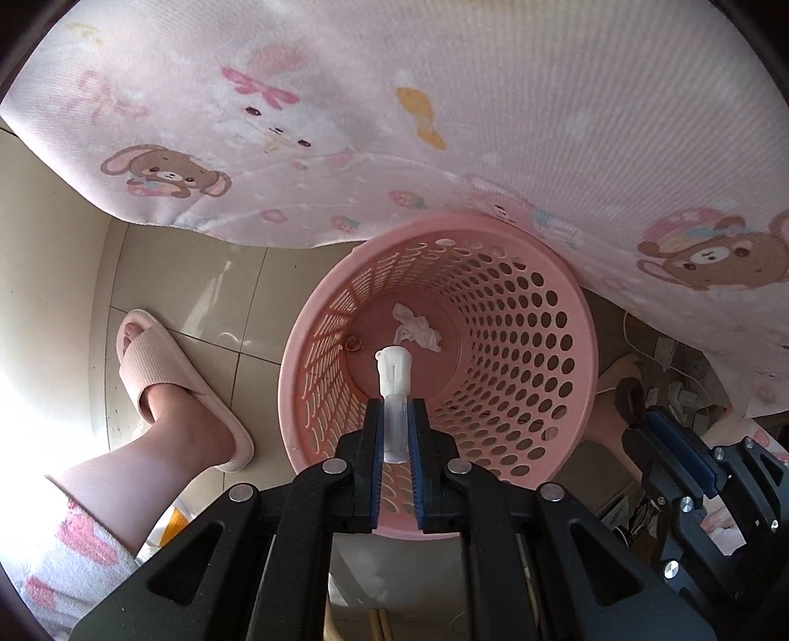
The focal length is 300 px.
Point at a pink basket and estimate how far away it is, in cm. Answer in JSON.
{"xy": [585, 365], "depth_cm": 21.6}
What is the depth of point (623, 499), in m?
0.531
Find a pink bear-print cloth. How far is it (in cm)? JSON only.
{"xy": [444, 123], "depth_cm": 7.3}
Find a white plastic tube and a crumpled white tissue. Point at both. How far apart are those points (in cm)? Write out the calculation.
White plastic tube: at (393, 395), depth ~ 13.5 cm
Crumpled white tissue: at (414, 330), depth ~ 39.5 cm
Difference in the image plane ~ 4.0 cm
Depth difference = 39.5 - 13.5 = 26.0 cm
Distance = sqrt(difference in the image plane**2 + depth difference**2) = sqrt(4.0**2 + 26.0**2) = 26.3 cm
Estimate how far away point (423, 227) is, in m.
0.174
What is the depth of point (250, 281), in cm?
36.2
